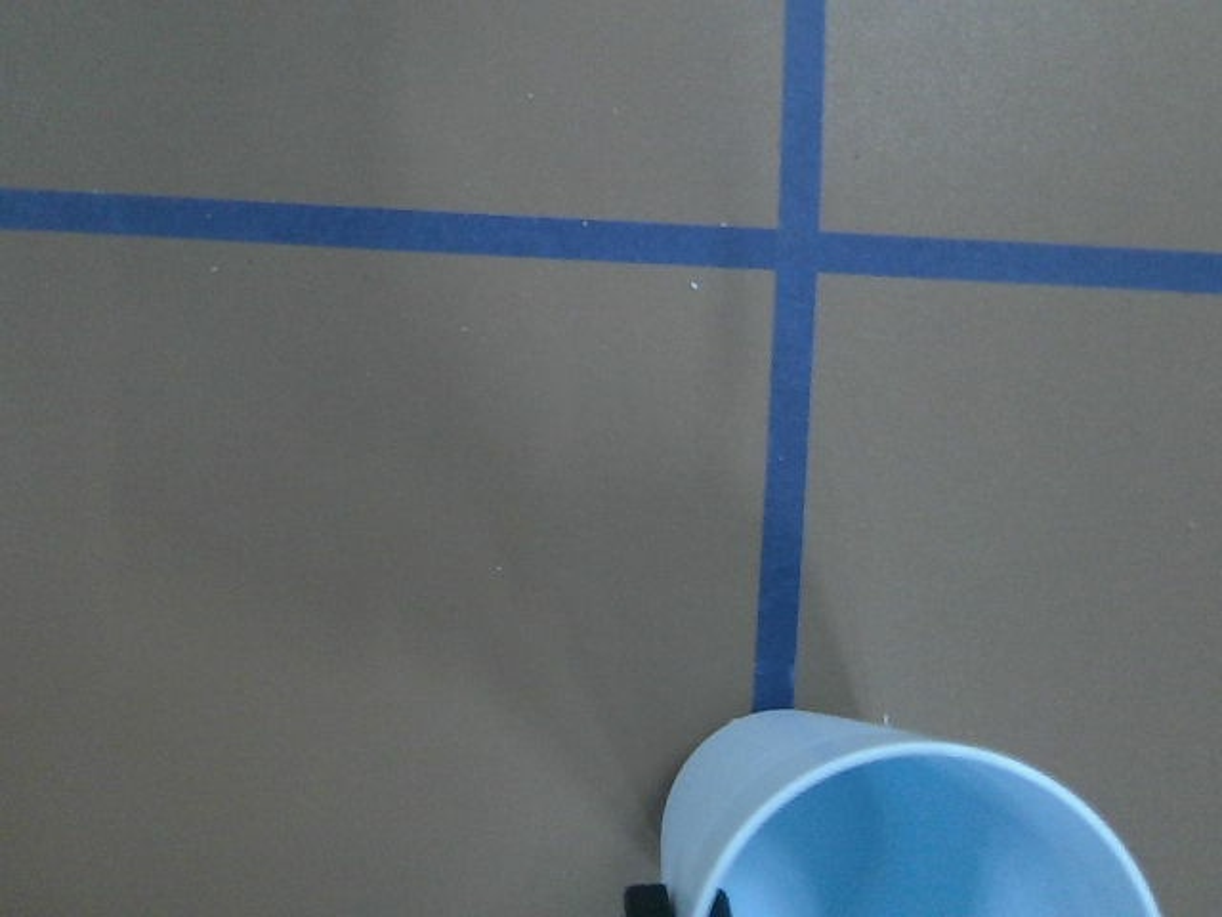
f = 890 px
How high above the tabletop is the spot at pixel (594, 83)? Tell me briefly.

The spot at pixel (594, 83) is 0.0 cm above the tabletop.

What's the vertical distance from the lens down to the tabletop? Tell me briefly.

The camera is 21.6 cm above the tabletop.

